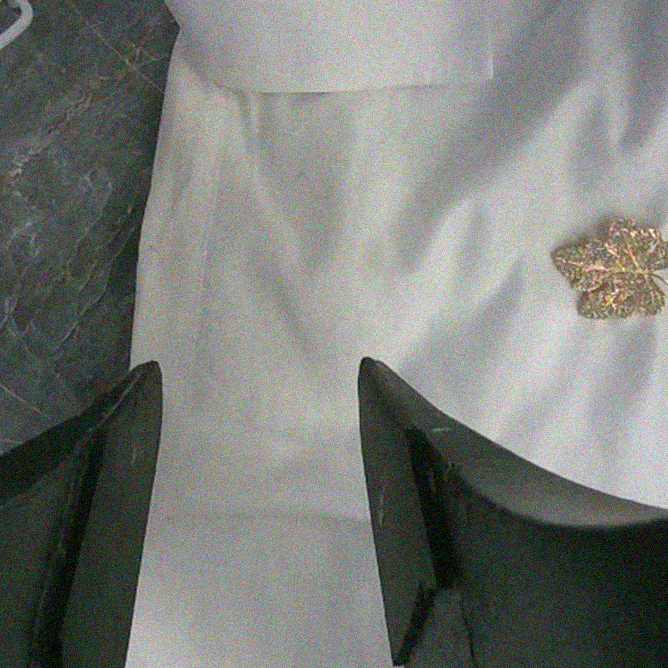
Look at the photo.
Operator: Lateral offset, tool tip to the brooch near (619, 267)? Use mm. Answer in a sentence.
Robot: It comes to 137 millimeters right.
